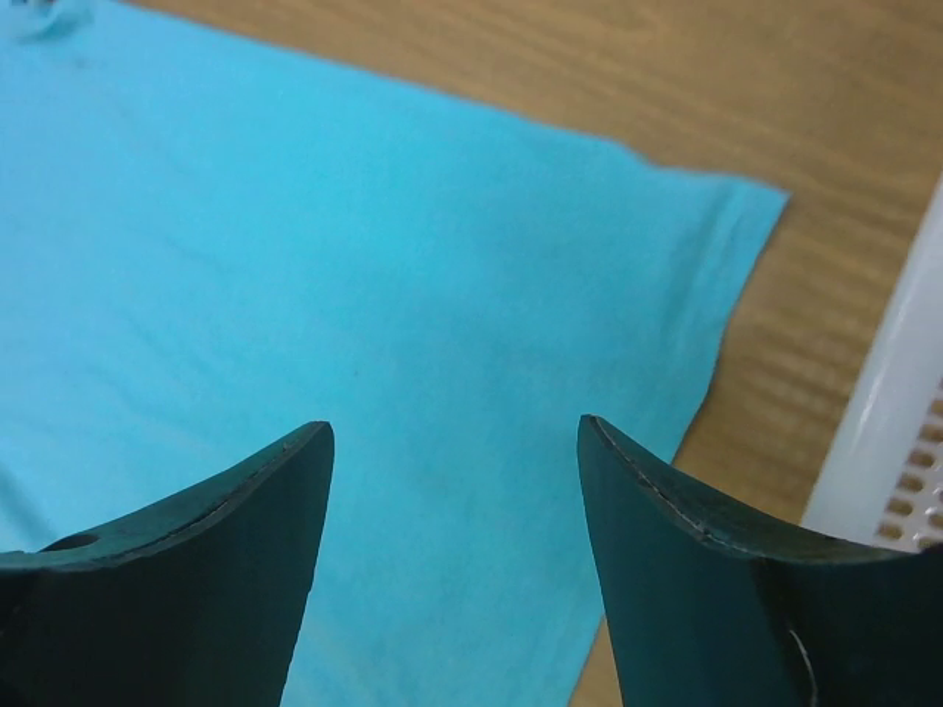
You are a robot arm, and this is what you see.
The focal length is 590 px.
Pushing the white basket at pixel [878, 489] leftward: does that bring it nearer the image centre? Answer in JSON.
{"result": "yes"}
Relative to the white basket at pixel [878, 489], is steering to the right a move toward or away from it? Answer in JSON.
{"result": "toward"}
